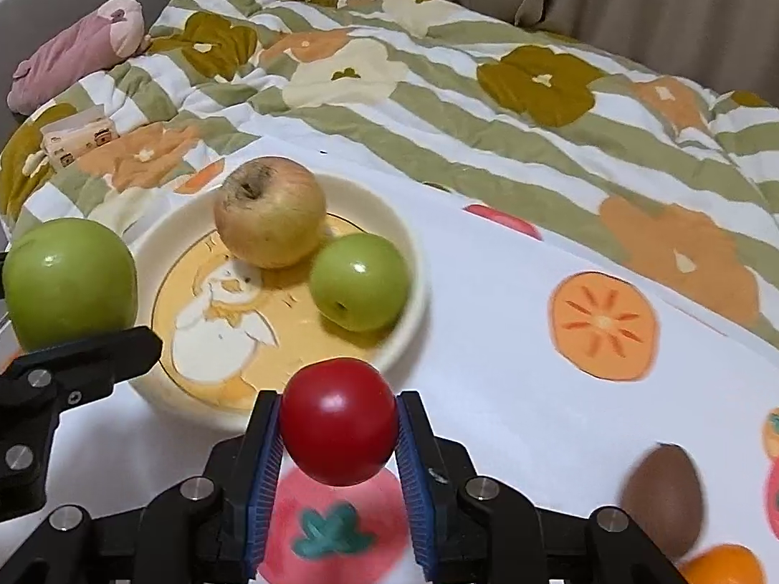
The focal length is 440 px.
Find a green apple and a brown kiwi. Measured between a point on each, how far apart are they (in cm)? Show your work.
Green apple: pixel (359, 279), depth: about 22.4 cm
Brown kiwi: pixel (661, 496), depth: about 14.6 cm
Difference in the image plane: about 17.4 cm
Depth difference = 22.4 - 14.6 = 7.8 cm
Distance = sqrt(difference in the image plane^2 + depth difference^2) = sqrt(17.4^2 + 7.8^2) = 19.1 cm
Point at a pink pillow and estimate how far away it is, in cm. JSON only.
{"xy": [108, 34], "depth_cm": 78.1}
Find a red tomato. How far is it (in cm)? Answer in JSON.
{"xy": [339, 409], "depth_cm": 10.2}
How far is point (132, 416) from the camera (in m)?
0.242
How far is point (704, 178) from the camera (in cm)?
50.2
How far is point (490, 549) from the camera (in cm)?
6.1
